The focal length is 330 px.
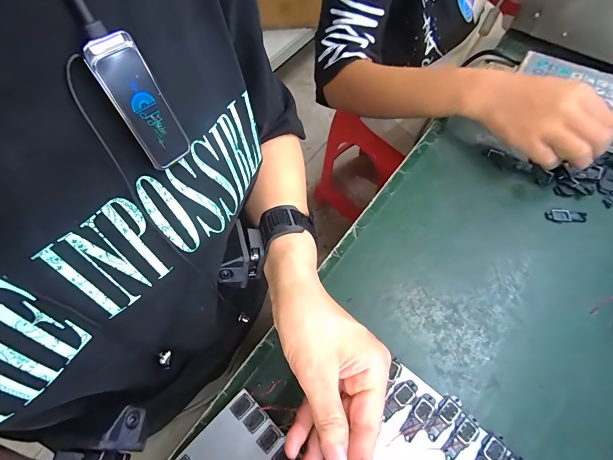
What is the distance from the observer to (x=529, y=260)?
13.09 inches

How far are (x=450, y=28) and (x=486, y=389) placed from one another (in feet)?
2.19

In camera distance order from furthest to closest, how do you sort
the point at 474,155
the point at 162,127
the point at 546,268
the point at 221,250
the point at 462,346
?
the point at 474,155, the point at 546,268, the point at 462,346, the point at 221,250, the point at 162,127

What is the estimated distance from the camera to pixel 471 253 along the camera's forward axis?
340 millimetres

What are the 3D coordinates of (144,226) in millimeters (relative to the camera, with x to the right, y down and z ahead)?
(-101, -2, 202)

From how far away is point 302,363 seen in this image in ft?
0.68

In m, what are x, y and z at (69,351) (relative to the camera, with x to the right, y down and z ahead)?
(-0.137, 0.071, 0.183)

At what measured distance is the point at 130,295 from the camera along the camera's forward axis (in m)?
0.20

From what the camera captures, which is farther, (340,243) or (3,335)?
(340,243)

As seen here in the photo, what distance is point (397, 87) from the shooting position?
474mm

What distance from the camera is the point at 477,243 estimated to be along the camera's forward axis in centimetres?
34.5

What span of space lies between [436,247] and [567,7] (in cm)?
38.5

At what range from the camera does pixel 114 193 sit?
0.600 ft

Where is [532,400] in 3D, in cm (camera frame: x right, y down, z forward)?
(19.0, 14.4, 26.9)

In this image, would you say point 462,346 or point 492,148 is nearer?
point 462,346

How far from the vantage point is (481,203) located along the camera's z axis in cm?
36.9

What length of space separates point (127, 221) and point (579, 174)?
0.46m

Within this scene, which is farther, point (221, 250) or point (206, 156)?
point (221, 250)

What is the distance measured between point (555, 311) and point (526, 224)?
9.7 cm

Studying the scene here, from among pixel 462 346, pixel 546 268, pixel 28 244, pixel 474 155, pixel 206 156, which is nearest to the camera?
pixel 28 244

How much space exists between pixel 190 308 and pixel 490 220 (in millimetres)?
320

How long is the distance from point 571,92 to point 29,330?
1.547ft

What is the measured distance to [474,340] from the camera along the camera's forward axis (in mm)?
299
